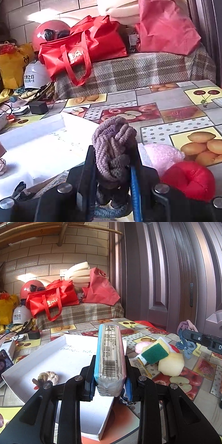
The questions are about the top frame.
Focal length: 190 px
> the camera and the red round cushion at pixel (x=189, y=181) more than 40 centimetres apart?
no
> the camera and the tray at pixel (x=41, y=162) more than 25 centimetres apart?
yes
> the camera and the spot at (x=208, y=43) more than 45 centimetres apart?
yes
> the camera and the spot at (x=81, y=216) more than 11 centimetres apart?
no
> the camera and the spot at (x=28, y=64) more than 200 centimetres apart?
no
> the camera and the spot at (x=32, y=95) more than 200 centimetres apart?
no
